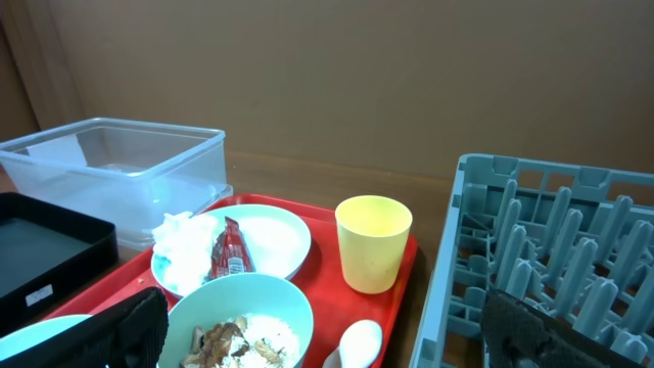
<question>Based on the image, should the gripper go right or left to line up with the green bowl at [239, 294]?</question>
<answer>Left</answer>
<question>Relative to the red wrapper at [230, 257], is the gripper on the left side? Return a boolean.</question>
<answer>False</answer>
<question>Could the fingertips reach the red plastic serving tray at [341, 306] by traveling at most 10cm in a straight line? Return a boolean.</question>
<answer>False</answer>
